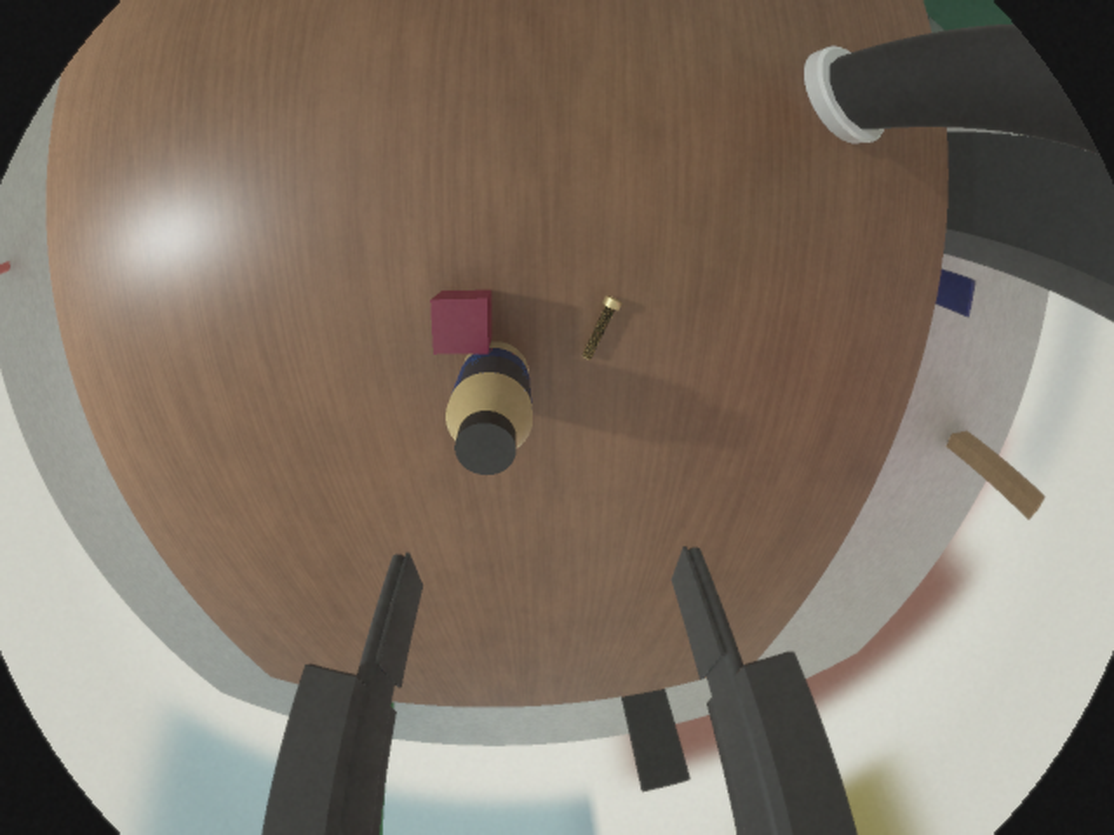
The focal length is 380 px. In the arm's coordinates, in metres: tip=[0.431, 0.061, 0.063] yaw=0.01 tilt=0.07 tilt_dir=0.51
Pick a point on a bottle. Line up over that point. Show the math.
Bottle: pixel (489, 409)
Where the gripper would land: (532, 415)
Offset right in the image ≈ -0.021 m
Offset up in the image ≈ 0.013 m
Image right, in the arm's axes = (cos(yaw), sin(yaw)) = (cos(0.01), sin(0.01)) = (1.000, 0.010)
Image up, in the arm's axes = (-sin(yaw), cos(yaw)) = (-0.010, 1.000)
Move = offset right · image right + offset up · image up = -0.021 · (1.000, 0.010) + 0.013 · (-0.010, 1.000) = (-0.021, 0.013) m
Goal = tip + move = (0.431, 0.061) + (-0.021, 0.013) = (0.410, 0.074) m
Distance to move = √((-0.021)² + 0.013²) = 0.025 m
Already lined up (within 0.02 m)? 0.025 ≥ 0.02, so no
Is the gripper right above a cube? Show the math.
Cube: pixel (460, 322)
Where the gripper would land: (532, 415)
Offset right in the image ≈ -0.040 m
Offset up in the image ≈ 0.045 m
Image right, in the arm's axes = (cos(yaw), sin(yaw)) = (cos(0.01), sin(0.01)) = (1.000, 0.010)
Image up, in the arm's axes = (-sin(yaw), cos(yaw)) = (-0.010, 1.000)
Move = offset right · image right + offset up · image up = -0.040 · (1.000, 0.010) + 0.045 · (-0.010, 1.000) = (-0.040, 0.045) m
Goal = tip + move = (0.431, 0.061) + (-0.040, 0.045) = (0.391, 0.106) m
Distance to move = √((-0.040)² + 0.045²) = 0.060 m
Lined up (within 0.02 m)? 0.060 ≥ 0.02, so no
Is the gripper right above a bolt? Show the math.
Bolt: pixel (601, 326)
Where the gripper would land: (532, 415)
Offset right in the image ≈ 0.049 m
Offset up in the image ≈ 0.035 m
Image right, in the arm's axes = (cos(yaw), sin(yaw)) = (cos(0.01), sin(0.01)) = (1.000, 0.010)
Image up, in the arm's axes = (-sin(yaw), cos(yaw)) = (-0.010, 1.000)
Move = offset right · image right + offset up · image up = 0.049 · (1.000, 0.010) + 0.035 · (-0.010, 1.000) = (0.049, 0.035) m
Goal = tip + move = (0.431, 0.061) + (0.049, 0.035) = (0.480, 0.096) m
Distance to move = √(0.049² + 0.035²) = 0.060 m
Lined up (within 0.02 m)? 0.060 ≥ 0.02, so no
